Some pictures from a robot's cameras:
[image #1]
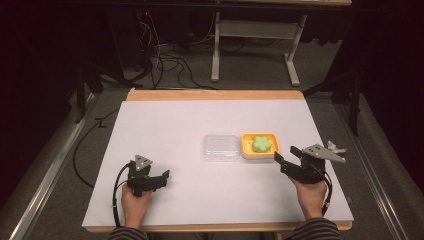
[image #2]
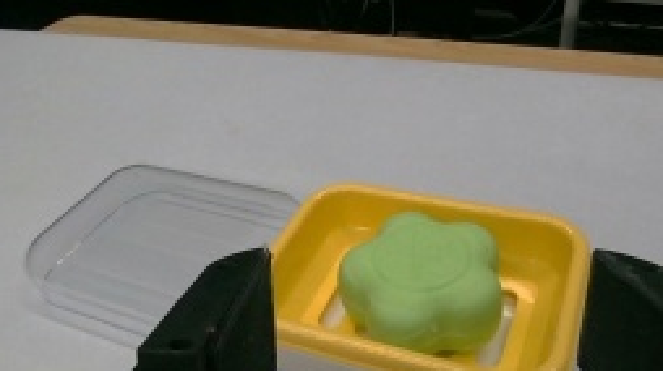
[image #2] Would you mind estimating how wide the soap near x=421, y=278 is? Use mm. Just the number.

63

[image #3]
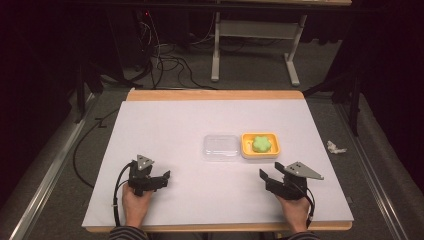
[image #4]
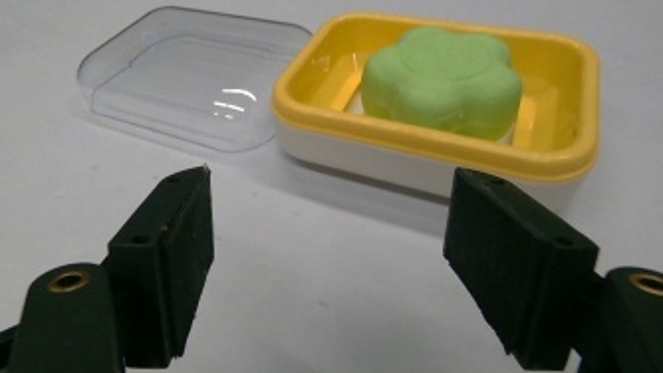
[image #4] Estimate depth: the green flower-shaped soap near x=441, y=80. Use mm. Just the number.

168

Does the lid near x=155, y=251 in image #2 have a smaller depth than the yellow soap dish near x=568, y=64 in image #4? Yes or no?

No

